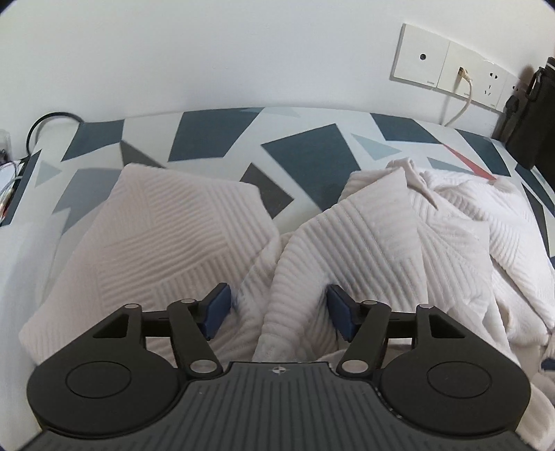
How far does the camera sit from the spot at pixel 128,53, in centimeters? It's 23.5 centimeters away.
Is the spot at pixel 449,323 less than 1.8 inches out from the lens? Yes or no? no
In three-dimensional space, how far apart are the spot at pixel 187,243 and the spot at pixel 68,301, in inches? 4.5 inches or so.
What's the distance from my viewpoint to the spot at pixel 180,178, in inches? The spot at pixel 180,178 sits about 8.8 inches away.
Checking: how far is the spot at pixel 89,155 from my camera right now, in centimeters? Roughly 25.6 centimeters from the viewpoint.
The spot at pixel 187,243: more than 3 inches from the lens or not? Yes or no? yes
